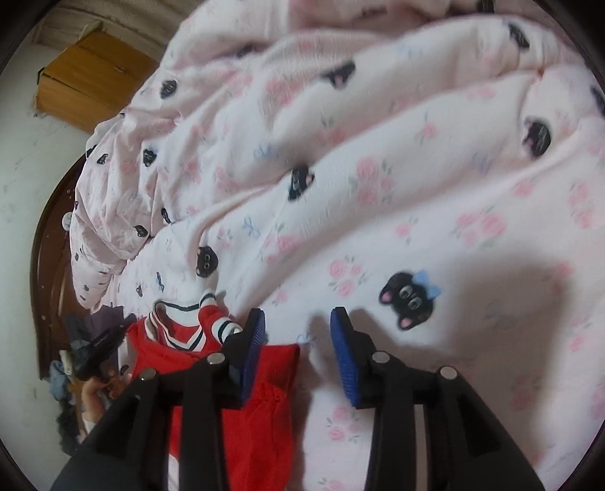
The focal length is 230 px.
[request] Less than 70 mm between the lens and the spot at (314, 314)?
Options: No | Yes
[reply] No
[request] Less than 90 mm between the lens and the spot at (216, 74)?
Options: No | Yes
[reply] No
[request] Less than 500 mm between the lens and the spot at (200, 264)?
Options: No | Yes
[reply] Yes
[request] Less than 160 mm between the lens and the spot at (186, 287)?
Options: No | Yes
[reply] No
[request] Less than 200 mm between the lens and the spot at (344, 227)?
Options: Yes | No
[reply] Yes
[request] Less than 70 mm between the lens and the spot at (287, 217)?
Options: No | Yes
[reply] No
